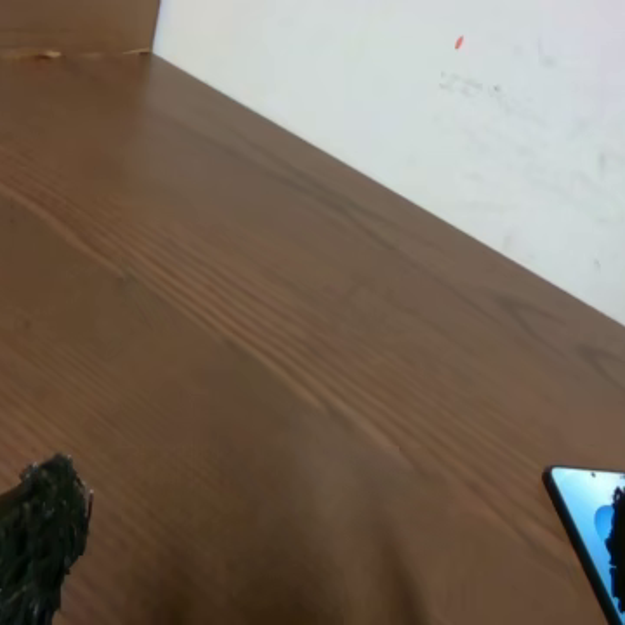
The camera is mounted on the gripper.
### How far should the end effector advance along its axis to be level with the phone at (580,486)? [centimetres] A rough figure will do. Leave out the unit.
20

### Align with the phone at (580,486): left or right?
right

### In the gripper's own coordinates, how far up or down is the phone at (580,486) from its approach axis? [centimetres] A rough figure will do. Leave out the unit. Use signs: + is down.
18

